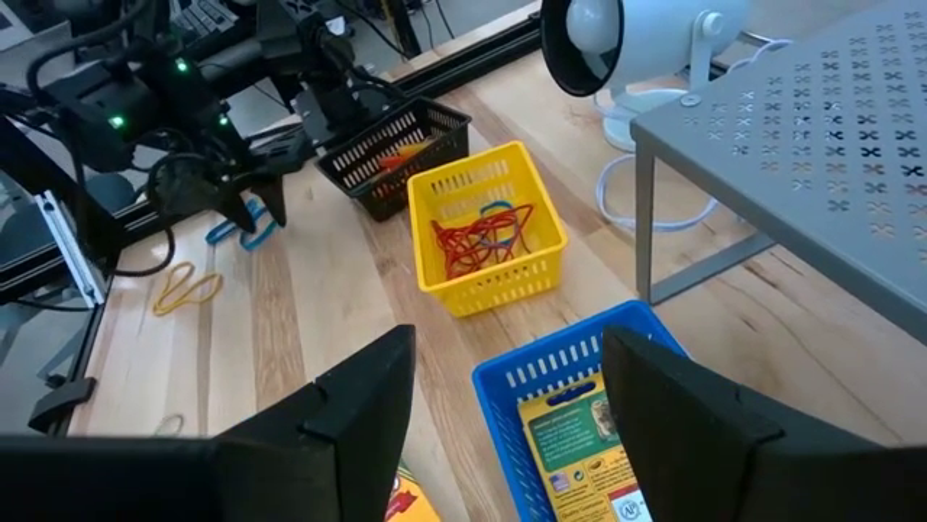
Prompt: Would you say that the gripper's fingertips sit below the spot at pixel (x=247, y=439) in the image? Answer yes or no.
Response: no

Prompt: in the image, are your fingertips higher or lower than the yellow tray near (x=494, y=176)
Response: lower

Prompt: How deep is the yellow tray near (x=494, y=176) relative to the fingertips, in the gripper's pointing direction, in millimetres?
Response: 361 mm

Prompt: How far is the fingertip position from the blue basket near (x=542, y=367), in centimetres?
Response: 19.4 cm

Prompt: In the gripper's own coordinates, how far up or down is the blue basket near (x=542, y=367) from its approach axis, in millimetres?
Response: 109 mm down

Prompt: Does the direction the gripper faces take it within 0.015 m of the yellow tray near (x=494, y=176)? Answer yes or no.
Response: no

